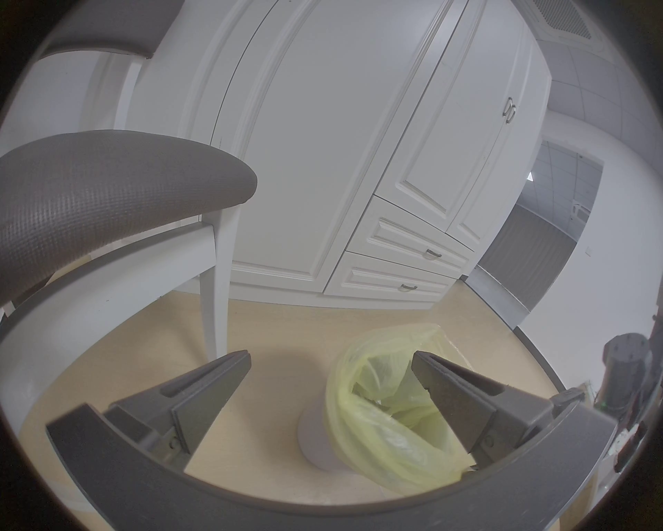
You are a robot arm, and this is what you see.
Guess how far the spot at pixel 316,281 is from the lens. roughly 22.8 inches
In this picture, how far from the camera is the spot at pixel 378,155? roughly 15.4 inches
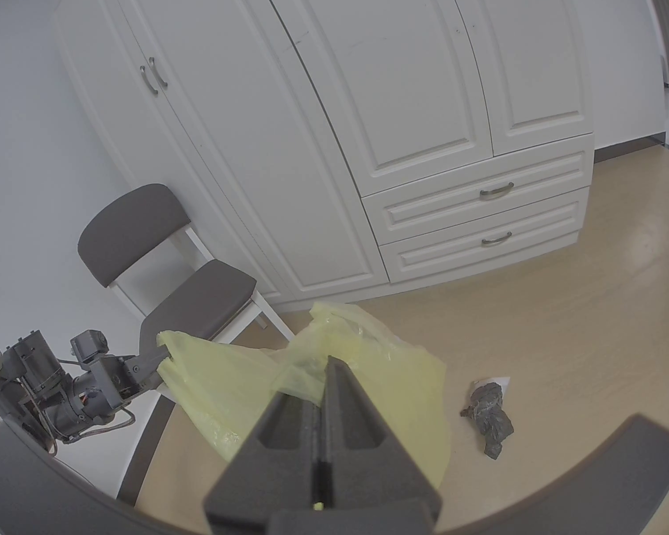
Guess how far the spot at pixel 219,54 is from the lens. roughly 15.1 inches
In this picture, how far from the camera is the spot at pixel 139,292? roughly 32.6 inches
